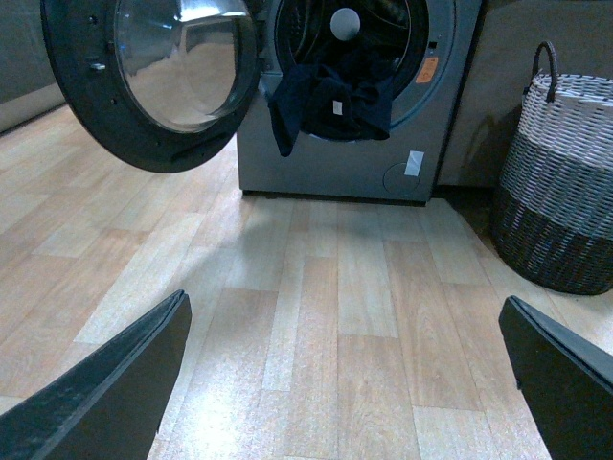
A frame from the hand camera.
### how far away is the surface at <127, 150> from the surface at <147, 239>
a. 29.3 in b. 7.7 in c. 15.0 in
c. 15.0 in

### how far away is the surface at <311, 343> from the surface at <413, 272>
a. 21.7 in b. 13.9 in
b. 13.9 in

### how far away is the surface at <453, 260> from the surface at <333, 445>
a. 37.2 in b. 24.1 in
b. 24.1 in

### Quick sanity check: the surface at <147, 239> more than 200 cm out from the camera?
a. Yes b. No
b. No

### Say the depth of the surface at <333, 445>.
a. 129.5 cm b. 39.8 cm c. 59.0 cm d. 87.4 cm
c. 59.0 cm

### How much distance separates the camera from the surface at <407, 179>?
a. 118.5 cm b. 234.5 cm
a. 118.5 cm

